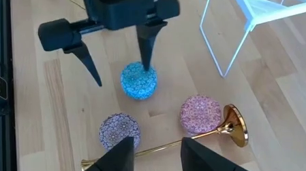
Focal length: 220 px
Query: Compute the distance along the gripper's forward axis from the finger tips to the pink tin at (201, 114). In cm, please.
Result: 21.9 cm.
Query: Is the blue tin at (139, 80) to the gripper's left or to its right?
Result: Left.
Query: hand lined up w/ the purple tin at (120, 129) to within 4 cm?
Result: Nope.
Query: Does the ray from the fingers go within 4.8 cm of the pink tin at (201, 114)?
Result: Nope.
